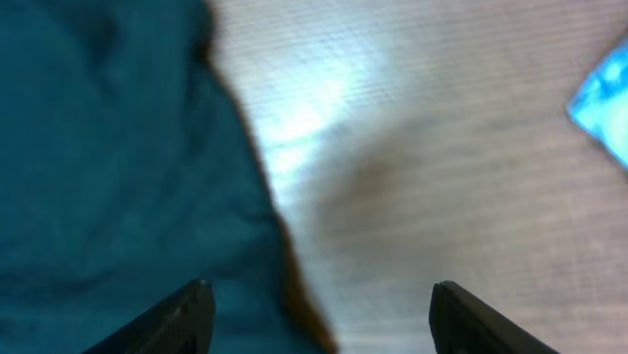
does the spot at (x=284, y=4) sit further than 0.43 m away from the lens No
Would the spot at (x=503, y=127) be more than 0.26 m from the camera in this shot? No
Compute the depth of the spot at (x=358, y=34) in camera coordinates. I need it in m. I'd estimate 0.191 m.
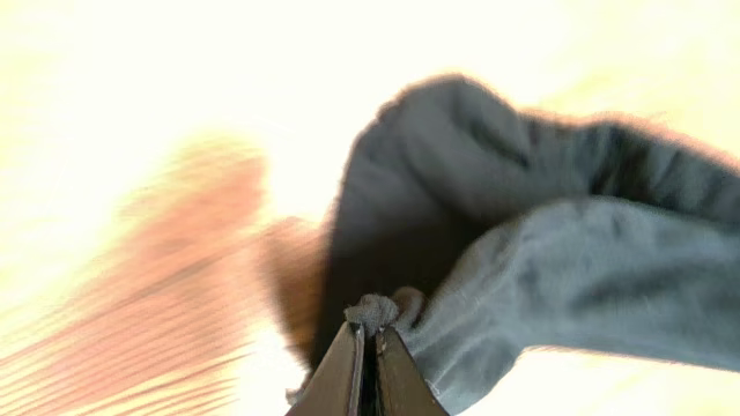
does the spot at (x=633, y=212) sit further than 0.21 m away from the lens Yes
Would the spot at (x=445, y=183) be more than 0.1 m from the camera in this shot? Yes
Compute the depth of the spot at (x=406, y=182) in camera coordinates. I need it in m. I'd estimate 0.269 m.
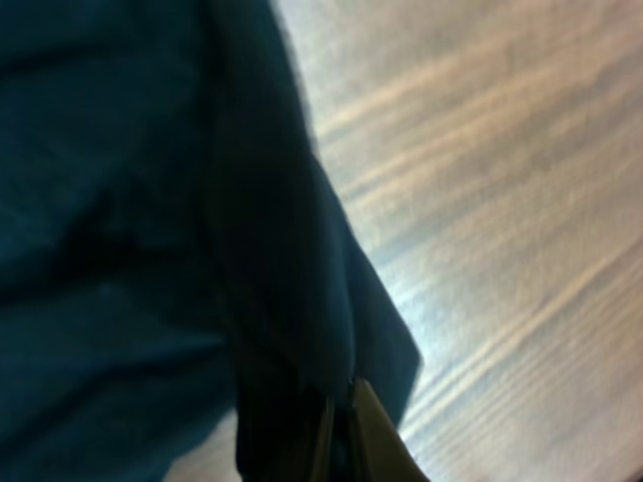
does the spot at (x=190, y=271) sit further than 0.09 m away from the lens Yes
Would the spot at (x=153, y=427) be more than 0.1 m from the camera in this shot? Yes
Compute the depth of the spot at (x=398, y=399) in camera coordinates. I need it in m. I'd estimate 0.258 m.
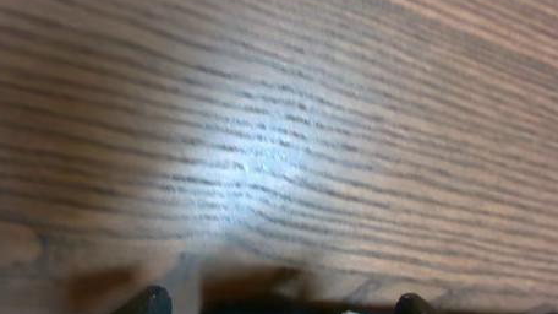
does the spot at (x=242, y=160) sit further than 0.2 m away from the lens No
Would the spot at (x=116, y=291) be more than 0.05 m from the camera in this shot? Yes
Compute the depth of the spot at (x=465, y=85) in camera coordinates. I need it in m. I'd estimate 0.141 m.
